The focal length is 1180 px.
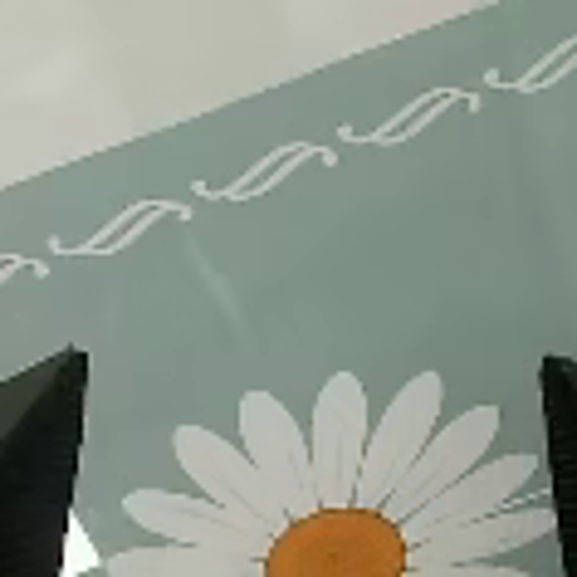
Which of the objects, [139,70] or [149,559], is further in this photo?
[149,559]

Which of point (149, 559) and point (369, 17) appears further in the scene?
point (149, 559)

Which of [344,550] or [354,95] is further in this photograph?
[344,550]

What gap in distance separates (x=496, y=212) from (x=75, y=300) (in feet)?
0.325

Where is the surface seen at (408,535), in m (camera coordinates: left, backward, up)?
(-0.032, -0.313, -0.065)

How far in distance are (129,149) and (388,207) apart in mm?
60

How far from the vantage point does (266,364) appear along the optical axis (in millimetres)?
284

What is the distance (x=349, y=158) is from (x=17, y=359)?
8.9 centimetres

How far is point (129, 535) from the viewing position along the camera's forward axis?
0.302 meters

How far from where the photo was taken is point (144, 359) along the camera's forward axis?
0.916 ft

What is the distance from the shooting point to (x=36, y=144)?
0.252 m

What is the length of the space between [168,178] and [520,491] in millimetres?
128

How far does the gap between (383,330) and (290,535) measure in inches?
2.48

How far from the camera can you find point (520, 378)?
0.296 metres

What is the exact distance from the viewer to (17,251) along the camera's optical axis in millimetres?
263

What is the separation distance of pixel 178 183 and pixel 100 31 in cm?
3.8

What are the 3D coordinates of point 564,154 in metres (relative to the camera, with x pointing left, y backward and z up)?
(-0.064, -0.269, 0.031)

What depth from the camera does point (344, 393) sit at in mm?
291

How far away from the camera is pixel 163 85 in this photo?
24.9 centimetres

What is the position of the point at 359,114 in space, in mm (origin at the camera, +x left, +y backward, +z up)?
(-16, -258, 38)

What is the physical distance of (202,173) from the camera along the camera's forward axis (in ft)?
0.852
